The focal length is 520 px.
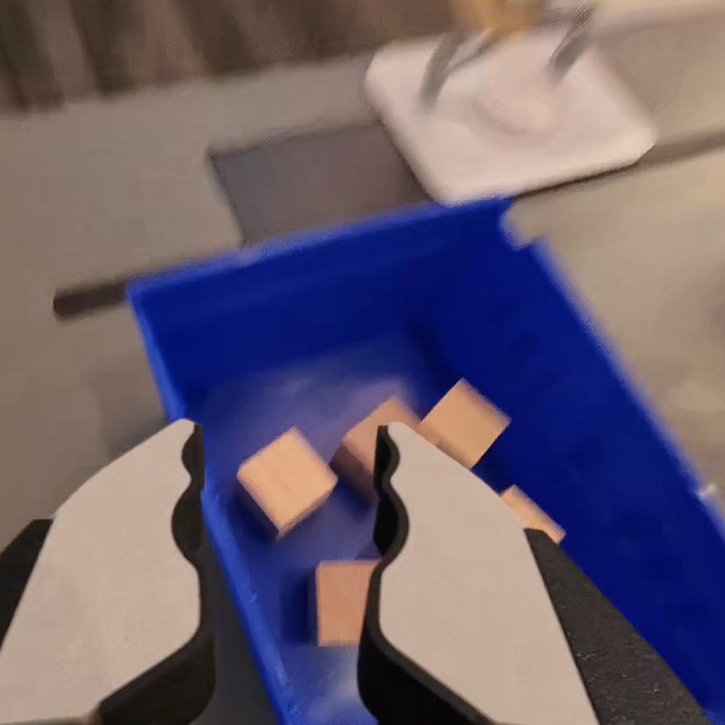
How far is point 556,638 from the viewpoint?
0.071 meters

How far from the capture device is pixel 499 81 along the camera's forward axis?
52.6cm

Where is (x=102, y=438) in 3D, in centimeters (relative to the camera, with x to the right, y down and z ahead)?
(-15.8, 4.7, 29.5)

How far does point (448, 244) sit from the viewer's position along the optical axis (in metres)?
0.328

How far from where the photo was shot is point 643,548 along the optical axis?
0.903ft

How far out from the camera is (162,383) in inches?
8.36

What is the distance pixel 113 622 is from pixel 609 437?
0.272 m

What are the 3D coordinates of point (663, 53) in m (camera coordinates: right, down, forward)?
(0.289, -0.290, 0.629)

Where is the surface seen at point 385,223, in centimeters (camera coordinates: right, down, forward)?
(0.9, -6.6, 28.8)

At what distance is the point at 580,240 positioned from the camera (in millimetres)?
473

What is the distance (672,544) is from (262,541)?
20.9 cm

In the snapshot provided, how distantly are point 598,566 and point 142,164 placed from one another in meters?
0.413

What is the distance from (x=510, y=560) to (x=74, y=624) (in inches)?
2.68

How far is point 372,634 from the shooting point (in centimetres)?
6.8

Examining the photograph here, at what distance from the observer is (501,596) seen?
77mm

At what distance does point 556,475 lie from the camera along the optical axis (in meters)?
0.315
